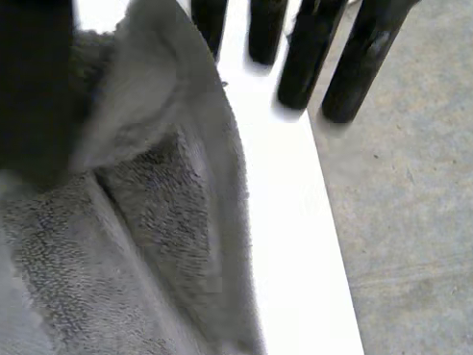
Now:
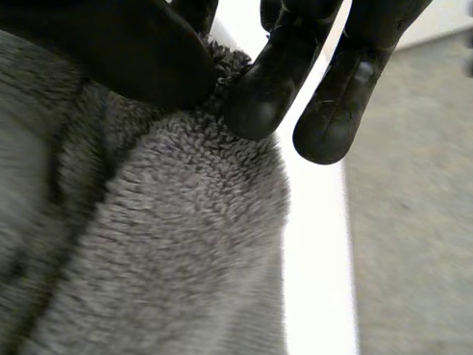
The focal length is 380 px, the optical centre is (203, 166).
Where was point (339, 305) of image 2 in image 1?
[325, 261]
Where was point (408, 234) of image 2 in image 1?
[381, 182]
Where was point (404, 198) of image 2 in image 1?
[373, 149]
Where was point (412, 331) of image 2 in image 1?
[399, 274]
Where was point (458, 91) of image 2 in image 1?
[408, 36]
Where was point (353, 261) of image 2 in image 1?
[334, 218]
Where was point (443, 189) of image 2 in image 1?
[408, 133]
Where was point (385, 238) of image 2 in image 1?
[361, 190]
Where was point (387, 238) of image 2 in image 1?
[363, 189]
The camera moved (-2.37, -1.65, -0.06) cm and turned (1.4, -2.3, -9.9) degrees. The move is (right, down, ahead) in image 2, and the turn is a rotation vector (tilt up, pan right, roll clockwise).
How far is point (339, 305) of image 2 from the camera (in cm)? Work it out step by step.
Match in image 1: (325, 261)
Lens distortion: small
Corrected for the turn = (325, 261) rotated by (-1.4, 2.3, 9.9) degrees = (323, 294)
Disparity in x = 323 − 339 = -16 px
Pixels from centre = 323 − 203 = 120 px
Depth = (focal length × move right − pixels from centre × move ahead) / disparity = (380 × (-2.37) − 120 × (-0.06)) / (-16) = (-900.6 − (-7.2)) / (-16) = -893.4 / (-16) = 55.8 cm
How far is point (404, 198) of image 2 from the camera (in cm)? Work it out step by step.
Match in image 1: (373, 149)
Lens distortion: small
Corrected for the turn = (373, 149) rotated by (-1.4, 2.3, 9.9) degrees = (391, 189)
Disparity in x = 391 − 404 = -13 px
Pixels from centre = 391 − 203 = 188 px
Depth = (focal length × move right − pixels from centre × move ahead) / disparity = (380 × (-2.37) − 188 × (-0.06)) / (-13) = (-900.6 − (-11.28)) / (-13) = -889.32 / (-13) = 68.4 cm
